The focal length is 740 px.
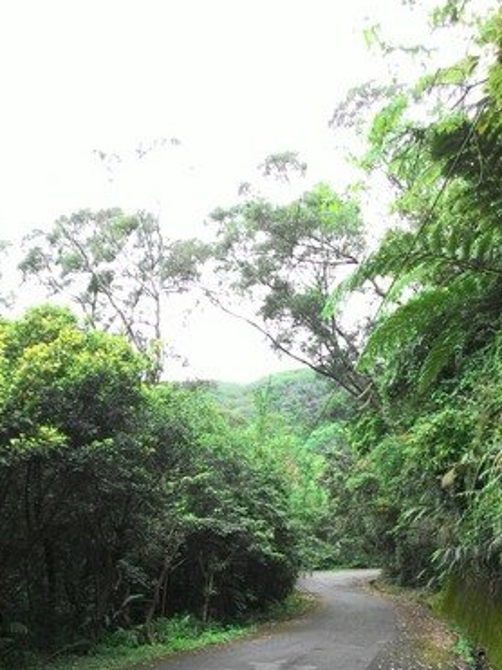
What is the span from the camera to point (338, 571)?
4717 centimetres

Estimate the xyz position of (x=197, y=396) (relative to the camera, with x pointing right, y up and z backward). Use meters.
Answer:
(-1.32, -1.54, -18.19)

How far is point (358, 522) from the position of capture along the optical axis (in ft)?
94.7

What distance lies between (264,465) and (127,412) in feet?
32.9

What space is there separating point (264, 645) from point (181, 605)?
445 centimetres

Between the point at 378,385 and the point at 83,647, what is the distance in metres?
6.17

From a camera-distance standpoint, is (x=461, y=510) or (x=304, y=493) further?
(x=304, y=493)

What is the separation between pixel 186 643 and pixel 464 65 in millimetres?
11900

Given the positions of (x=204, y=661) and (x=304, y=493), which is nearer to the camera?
(x=204, y=661)

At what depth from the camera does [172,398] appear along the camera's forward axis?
13407 millimetres

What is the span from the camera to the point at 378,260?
7993 millimetres

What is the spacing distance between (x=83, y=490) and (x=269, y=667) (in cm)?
365

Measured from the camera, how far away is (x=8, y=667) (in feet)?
30.6

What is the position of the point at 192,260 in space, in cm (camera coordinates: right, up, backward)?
(-207, 257, -2642)

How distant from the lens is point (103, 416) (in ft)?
32.8

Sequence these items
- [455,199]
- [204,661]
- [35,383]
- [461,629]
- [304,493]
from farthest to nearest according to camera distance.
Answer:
[304,493] → [461,629] → [204,661] → [35,383] → [455,199]

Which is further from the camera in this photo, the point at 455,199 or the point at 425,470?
the point at 425,470

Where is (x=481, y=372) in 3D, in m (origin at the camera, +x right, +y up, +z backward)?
(2.53, -0.42, -8.09)

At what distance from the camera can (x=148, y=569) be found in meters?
15.2

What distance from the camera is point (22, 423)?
340 inches

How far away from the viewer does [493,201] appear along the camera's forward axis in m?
7.52

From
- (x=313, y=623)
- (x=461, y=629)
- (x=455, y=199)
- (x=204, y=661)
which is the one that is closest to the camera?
(x=455, y=199)

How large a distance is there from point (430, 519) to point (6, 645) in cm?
706
